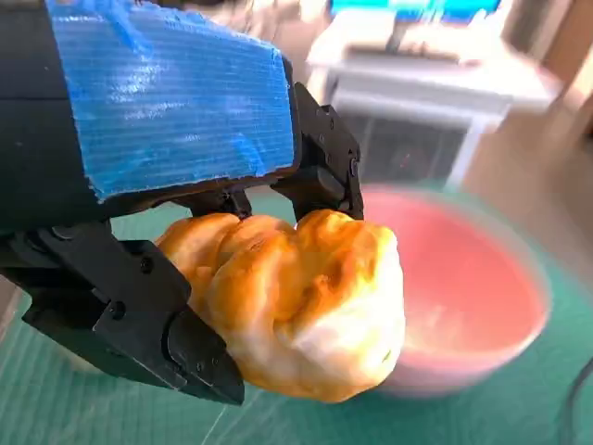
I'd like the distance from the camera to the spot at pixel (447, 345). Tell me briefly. The range from the camera to the spot at pixel (447, 345) is 322 millimetres.
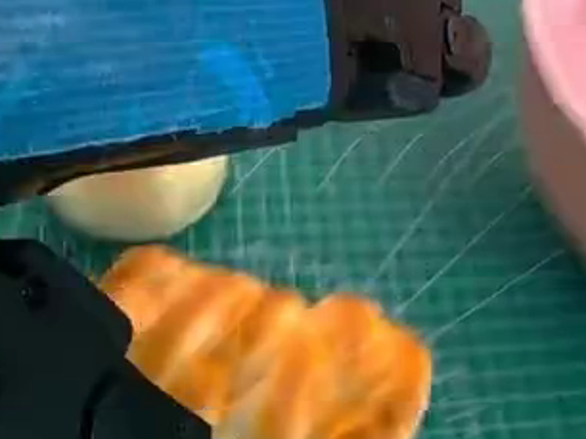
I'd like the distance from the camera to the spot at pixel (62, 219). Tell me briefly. The range from the camera to the spot at pixel (62, 219) is 294 millimetres.
